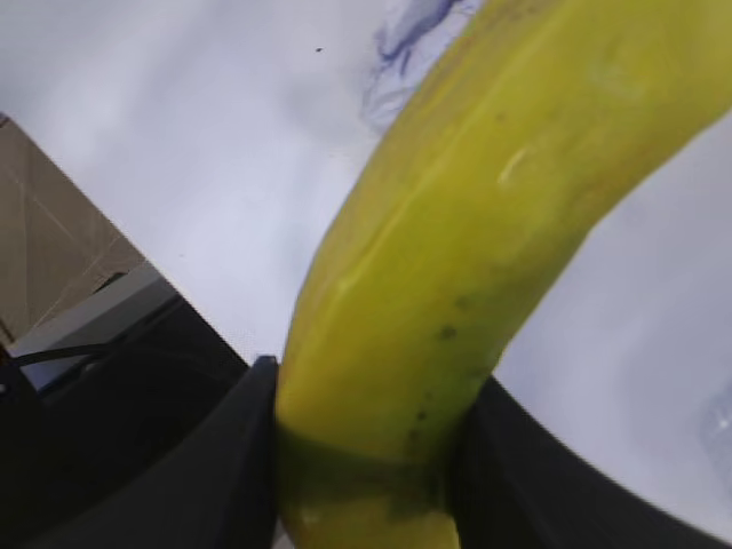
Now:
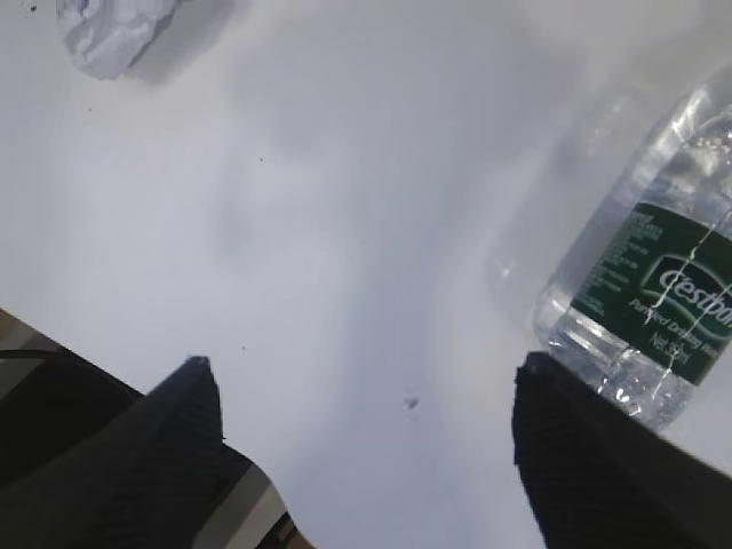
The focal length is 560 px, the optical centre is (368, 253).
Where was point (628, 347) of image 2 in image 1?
out of view
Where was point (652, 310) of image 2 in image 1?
out of view
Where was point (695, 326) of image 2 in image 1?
out of view
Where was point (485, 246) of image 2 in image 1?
[706, 393]
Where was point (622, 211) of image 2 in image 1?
out of view
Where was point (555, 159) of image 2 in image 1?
out of view
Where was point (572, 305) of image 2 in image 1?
out of view
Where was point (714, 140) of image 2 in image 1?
out of view
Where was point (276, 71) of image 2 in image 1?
hidden
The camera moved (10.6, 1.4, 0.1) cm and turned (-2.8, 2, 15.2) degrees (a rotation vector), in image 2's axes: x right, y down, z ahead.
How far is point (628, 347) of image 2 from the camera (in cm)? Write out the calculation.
Same point in image 1: out of view, so can't triangulate
Depth ≈ 22.3 cm
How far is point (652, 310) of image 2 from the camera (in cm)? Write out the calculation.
Same point in image 1: out of view, so can't triangulate
Depth ≈ 22.1 cm
